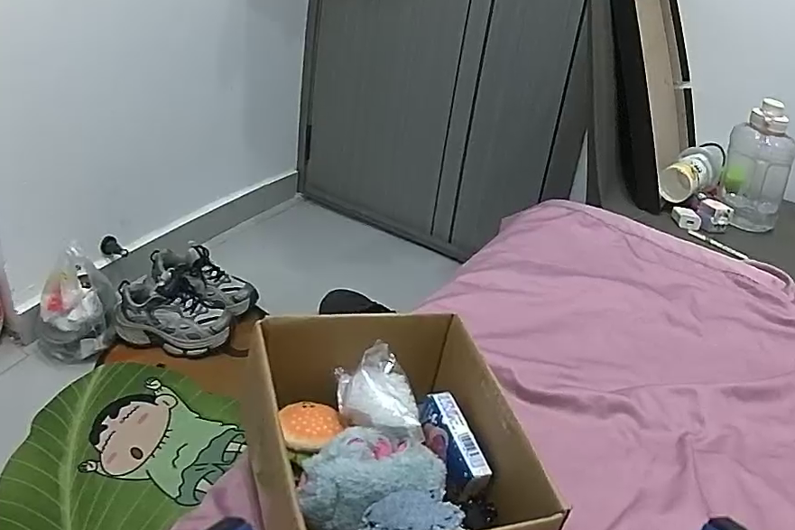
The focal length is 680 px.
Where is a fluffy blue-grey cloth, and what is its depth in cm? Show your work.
Pixel: (403, 517)
Edge pixels: (360, 525), (459, 508)
Size in pixels = √((459 − 360)² + (525 − 508)²) = 100 px
Physical size ≈ 5.8 cm
Depth = focal length × physical size ÷ size in pixels = 680 × 5.8 ÷ 100 = 39.4 cm
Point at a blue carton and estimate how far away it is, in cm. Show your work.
Pixel: (448, 436)
Edge pixels: (433, 394), (474, 496)
Size in pixels = √((474 − 433)² + (496 − 394)²) = 110 px
Physical size ≈ 8.0 cm
Depth = focal length × physical size ÷ size in pixels = 680 × 8.0 ÷ 110 = 49.5 cm
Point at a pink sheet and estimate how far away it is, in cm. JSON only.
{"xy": [679, 386], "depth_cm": 63.8}
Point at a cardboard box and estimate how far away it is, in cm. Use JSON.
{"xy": [293, 354], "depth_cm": 48.3}
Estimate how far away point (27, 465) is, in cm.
95.5
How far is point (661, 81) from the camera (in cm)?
115.3
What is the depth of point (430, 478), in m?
0.428
